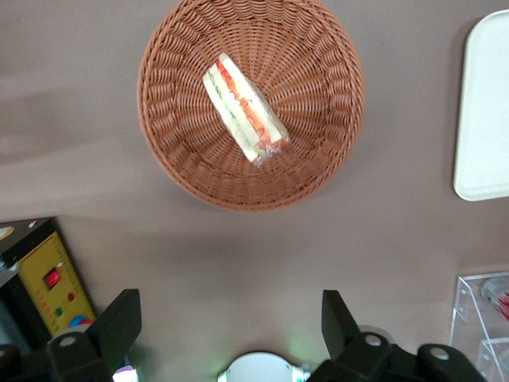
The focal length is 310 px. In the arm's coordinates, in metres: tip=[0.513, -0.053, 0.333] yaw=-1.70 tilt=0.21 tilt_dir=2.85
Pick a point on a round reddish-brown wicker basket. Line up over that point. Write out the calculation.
Round reddish-brown wicker basket: pixel (290, 45)
Spot straight below the gripper: (254, 148)
Gap right in the image ≈ 0.050 m
Gap up in the image ≈ 0.143 m
Image right, in the arm's axes = (cos(yaw), sin(yaw)) = (cos(-1.70), sin(-1.70)) = (-0.129, -0.992)
Image up, in the arm's axes = (-sin(yaw), cos(yaw)) = (0.992, -0.129)
Move = gap right × image right + gap up × image up = 0.050 × (-0.129, -0.992) + 0.143 × (0.992, -0.129) = (0.135, -0.068) m
New position = tip + move = (0.513, -0.053) + (0.135, -0.068) = (0.648, -0.121) m
Length of the move = √(0.135² + (-0.068)²) = 0.151 m
Lined up to begin with (within 0.02 m)? 0.151 ≥ 0.02, so no
